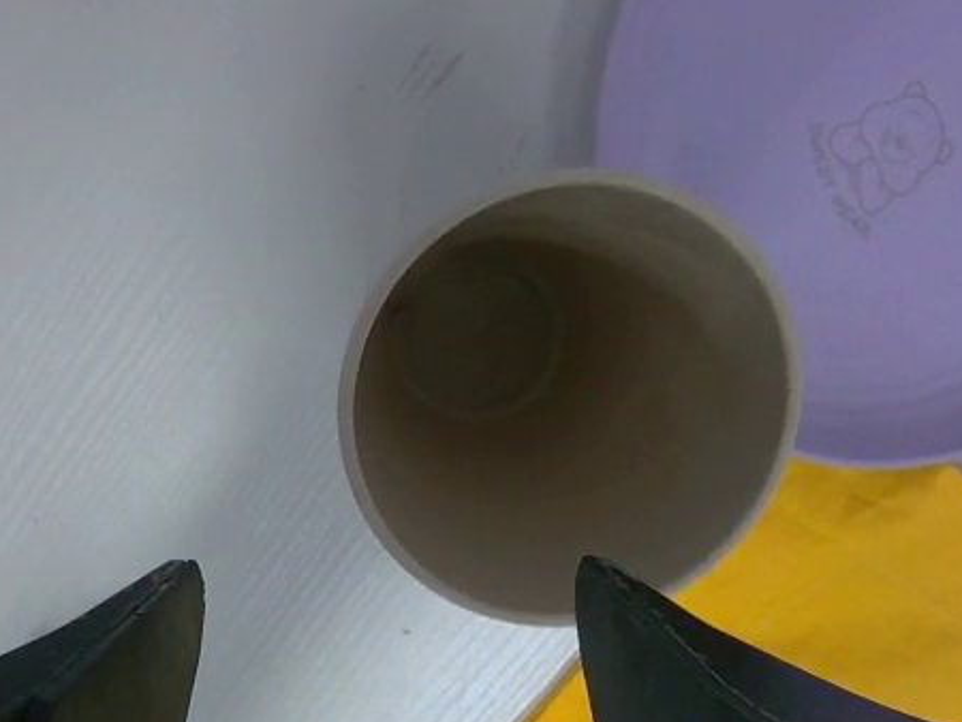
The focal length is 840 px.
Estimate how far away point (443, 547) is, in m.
0.18
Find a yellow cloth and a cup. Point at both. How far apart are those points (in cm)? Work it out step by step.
Yellow cloth: at (898, 586), depth ≈ 30.5 cm
Cup: at (571, 379), depth ≈ 26.2 cm
Offset across the image ≈ 14.9 cm
Depth offset = 30.5 − 26.2 = 4.3 cm
Total distance = √(offset across the image² + depth offset²) = √(14.9² + 4.3²) = 15.5 cm
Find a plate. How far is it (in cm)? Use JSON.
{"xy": [856, 110], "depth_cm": 26.3}
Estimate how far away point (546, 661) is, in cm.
31.1
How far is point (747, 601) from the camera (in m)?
0.30
